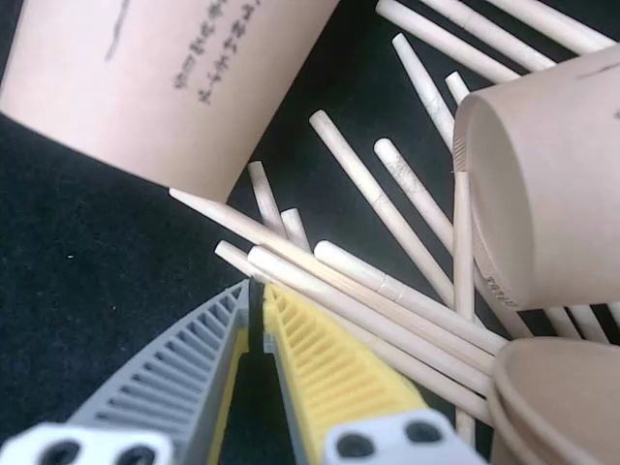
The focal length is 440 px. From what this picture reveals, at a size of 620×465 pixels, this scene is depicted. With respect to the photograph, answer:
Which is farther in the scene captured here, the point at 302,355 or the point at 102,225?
the point at 102,225

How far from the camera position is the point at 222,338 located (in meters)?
0.105

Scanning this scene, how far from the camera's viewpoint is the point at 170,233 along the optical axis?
0.436 feet

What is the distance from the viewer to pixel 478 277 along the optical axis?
0.136 metres

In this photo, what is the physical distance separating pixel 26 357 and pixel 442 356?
4.70 inches

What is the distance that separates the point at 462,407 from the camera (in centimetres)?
12.7

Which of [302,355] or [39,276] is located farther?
[39,276]

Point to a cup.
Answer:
(154, 78)

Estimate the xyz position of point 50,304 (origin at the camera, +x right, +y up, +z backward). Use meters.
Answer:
(-0.073, -0.023, -0.130)

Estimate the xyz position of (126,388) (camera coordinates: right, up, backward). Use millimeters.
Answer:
(-34, -32, -88)

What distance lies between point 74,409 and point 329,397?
0.084 metres

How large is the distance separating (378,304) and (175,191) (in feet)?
0.225

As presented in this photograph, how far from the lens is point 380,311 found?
5.08 inches

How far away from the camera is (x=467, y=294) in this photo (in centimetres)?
13.1

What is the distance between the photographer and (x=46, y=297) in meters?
0.130

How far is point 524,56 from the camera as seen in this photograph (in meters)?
0.140
